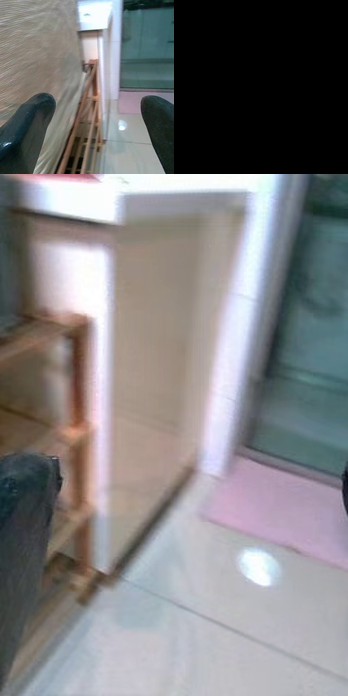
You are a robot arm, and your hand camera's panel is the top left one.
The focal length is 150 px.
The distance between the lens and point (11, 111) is 17.1 centimeters.
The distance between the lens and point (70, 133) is 37.5 centimeters.
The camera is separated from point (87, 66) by 60.9 centimeters.
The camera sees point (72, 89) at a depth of 35.7 centimeters.
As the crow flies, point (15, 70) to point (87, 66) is 45.1 centimeters.
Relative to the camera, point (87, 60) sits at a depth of 65.6 centimeters.
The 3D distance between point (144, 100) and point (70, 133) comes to 30.8 centimeters.
